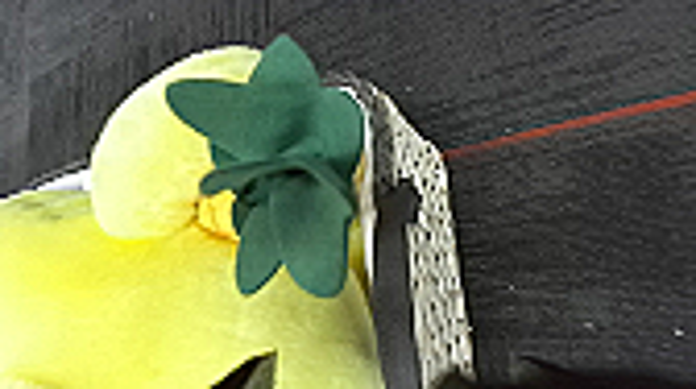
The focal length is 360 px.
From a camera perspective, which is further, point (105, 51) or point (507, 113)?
point (105, 51)

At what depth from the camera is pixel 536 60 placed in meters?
0.326

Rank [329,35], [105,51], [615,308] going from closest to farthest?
[615,308], [329,35], [105,51]

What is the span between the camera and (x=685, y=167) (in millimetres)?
269

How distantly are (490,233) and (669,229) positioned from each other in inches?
4.87

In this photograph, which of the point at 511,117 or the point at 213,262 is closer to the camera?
the point at 213,262

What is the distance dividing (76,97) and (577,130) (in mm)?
807

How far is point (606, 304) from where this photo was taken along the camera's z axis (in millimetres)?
278

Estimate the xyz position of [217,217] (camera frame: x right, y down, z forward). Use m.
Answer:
(-0.053, 0.009, 0.160)

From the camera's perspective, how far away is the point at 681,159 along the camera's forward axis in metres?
0.270

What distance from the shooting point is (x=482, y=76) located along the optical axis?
346 mm

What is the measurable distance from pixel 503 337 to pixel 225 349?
0.257 m

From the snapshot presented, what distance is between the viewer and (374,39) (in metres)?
0.409

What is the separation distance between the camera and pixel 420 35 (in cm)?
38.3

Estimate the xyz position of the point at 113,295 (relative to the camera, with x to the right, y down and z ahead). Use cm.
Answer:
(-9.1, 4.0, 14.5)

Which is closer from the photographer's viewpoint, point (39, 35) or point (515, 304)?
point (515, 304)

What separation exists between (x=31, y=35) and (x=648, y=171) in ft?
3.735

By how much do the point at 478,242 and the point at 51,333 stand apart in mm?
302

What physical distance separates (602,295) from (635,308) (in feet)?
0.071

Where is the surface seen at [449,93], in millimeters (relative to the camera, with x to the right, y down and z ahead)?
(111, -104, 359)

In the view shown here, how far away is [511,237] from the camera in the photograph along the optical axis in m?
0.314

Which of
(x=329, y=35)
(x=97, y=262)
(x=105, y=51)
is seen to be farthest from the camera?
(x=105, y=51)

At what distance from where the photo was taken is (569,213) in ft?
0.975
